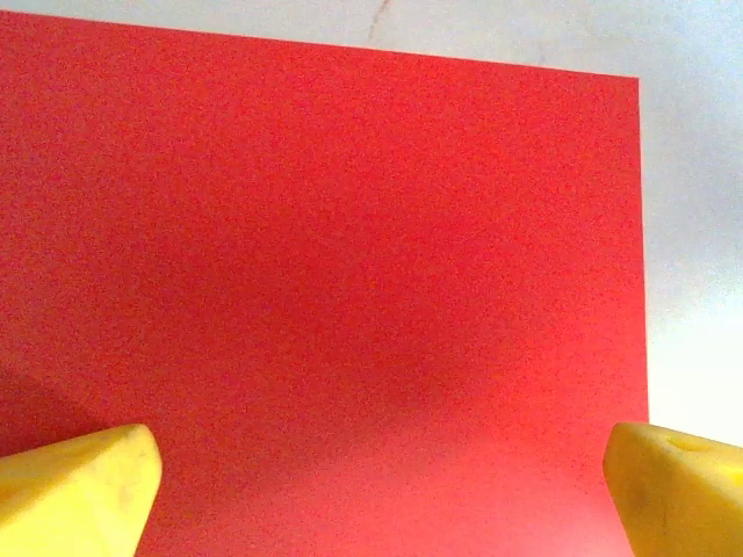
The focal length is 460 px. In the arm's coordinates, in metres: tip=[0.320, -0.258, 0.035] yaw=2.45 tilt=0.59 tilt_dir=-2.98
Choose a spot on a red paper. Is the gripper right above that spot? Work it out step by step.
Red paper: pixel (346, 267)
Spot straight below the gripper: (349, 421)
Gap right in the picture ≈ 0.000 m
Gap up in the picture ≈ 0.038 m
Picture right, in the arm's axes = (cos(yaw), sin(yaw)) = (cos(2.45), sin(2.45)) = (-0.770, 0.638)
Picture up, in the arm's axes = (-sin(yaw), cos(yaw)) = (-0.638, -0.770)
Move = gap right × picture right + gap up × picture up = 0.000 × (-0.770, 0.638) + 0.038 × (-0.638, -0.770) = (-0.024, -0.029) m
Goal = tip + move = (0.320, -0.258) + (-0.024, -0.029) = (0.296, -0.287) m
Length of the move = √((-0.024)² + (-0.029)²) = 0.038 m
Lined up (within 0.02 m)? 0.038 ≥ 0.02, so no
